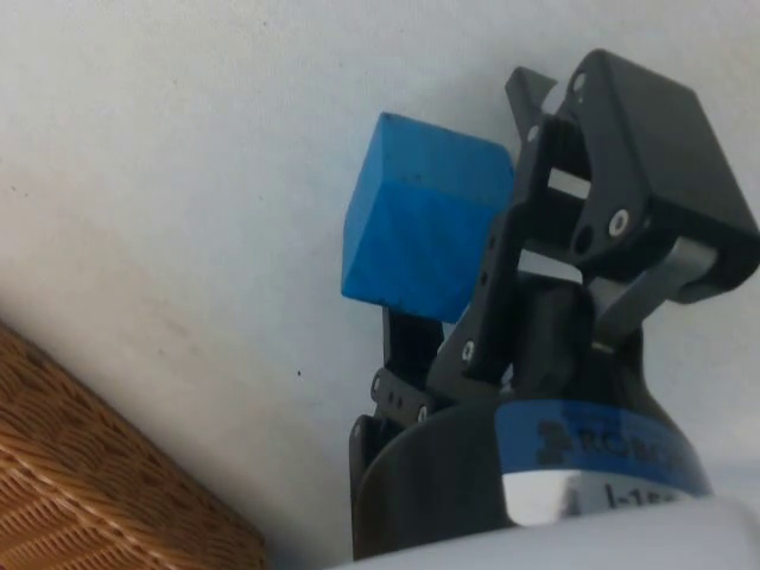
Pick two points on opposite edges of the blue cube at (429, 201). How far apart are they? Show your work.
Physical size ≈ 6.6 cm
Opposite edges: (398, 310), (450, 130)
Apparent size = √((450 − 398)² + (310 − 130)²) = 187 px
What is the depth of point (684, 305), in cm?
31.7
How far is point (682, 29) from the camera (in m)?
0.24
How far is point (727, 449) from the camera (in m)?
0.38
